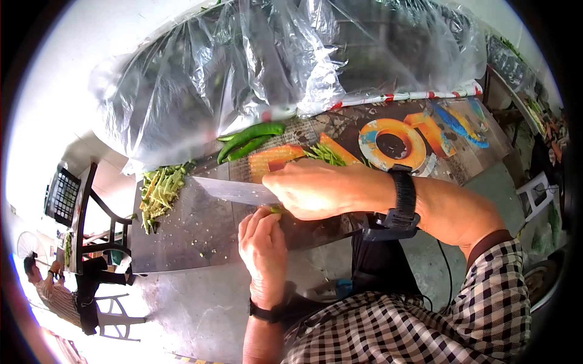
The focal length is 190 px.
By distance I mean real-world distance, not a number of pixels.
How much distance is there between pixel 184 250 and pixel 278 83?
38.5 cm

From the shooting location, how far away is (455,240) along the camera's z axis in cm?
14.3

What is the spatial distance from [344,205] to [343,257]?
892 millimetres

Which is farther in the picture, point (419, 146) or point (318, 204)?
point (419, 146)

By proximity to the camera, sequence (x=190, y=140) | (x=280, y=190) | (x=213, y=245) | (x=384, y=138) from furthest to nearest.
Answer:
(x=190, y=140) > (x=384, y=138) > (x=213, y=245) > (x=280, y=190)

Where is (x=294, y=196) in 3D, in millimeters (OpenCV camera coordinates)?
(4, 9, 196)

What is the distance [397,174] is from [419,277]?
1015 millimetres

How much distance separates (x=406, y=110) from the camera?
0.365 metres

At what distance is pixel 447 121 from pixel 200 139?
24.67 inches

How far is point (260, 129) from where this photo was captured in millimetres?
370

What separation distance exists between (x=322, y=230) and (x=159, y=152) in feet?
1.520

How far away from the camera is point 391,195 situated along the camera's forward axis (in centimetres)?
15.2

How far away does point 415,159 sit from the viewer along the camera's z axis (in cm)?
30.8

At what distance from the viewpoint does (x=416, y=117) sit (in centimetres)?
35.0

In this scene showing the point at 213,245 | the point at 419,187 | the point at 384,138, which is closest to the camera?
the point at 419,187

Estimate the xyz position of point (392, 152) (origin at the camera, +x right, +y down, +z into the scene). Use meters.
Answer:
(0.200, -0.070, 0.326)

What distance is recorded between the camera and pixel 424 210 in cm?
14.3

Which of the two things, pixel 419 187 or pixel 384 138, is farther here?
pixel 384 138

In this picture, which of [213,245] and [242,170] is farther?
[242,170]

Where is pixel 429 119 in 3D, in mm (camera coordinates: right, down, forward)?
(342, -169, 344)

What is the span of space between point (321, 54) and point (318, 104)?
100mm

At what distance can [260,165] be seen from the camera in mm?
363

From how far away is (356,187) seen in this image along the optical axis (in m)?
0.163
